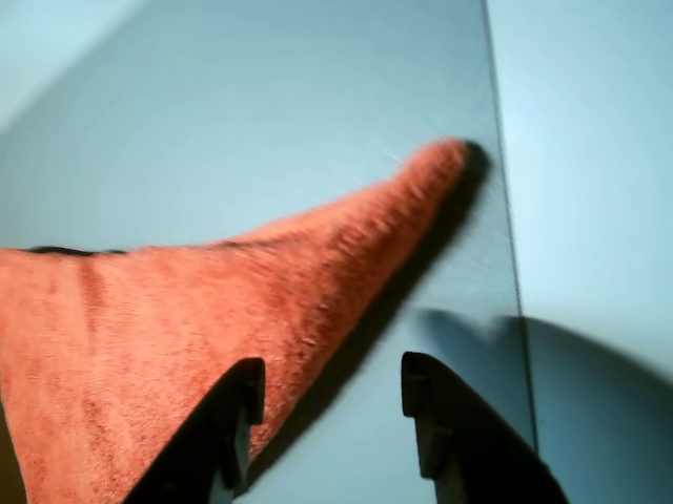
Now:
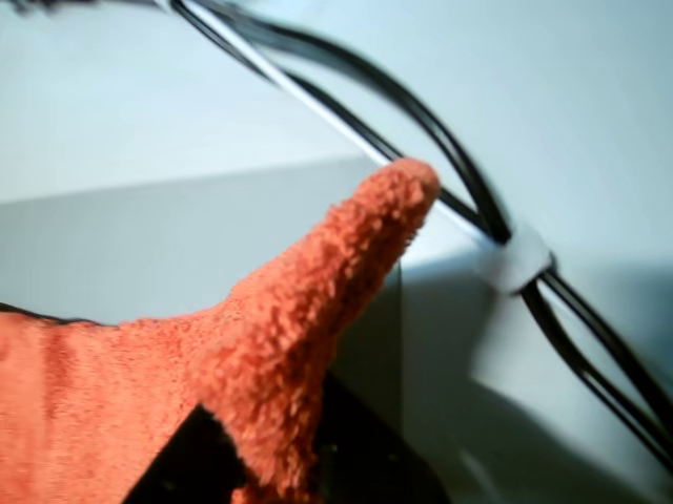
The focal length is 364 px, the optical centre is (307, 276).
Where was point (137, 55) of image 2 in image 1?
out of view
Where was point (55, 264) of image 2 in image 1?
[99, 117]
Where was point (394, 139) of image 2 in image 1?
out of view
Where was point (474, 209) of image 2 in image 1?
out of view
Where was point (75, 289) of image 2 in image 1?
[123, 133]
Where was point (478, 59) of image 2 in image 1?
out of view
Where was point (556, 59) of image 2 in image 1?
out of view
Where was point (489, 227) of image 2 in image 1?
out of view
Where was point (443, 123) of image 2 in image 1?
out of view
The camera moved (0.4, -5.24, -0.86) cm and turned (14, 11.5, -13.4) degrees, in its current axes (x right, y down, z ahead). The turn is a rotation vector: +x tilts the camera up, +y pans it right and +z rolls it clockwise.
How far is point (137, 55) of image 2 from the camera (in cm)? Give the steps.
In image 1: out of view, so can't triangulate
Depth by eye ≈ 17.5 cm
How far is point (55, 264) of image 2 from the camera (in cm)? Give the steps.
In image 1: (99, 117)
Lens distortion: small
With the camera's turn undone = (99, 117) rotated by (-14, -11.5, 13.4) degrees = (52, 148)
Parallax in y = 148 - 264 = -116 px
Pixels from centre = 148 - 276 = -128 px
Depth = (focal length · move down - pixels from centre · move ahead) / parallax = (364 · (-5.24) - (-128) · (-0.86)) / (-116) = (-1907.36 - 110.08) / (-116) = -2017.44 / (-116) = 17.4 cm
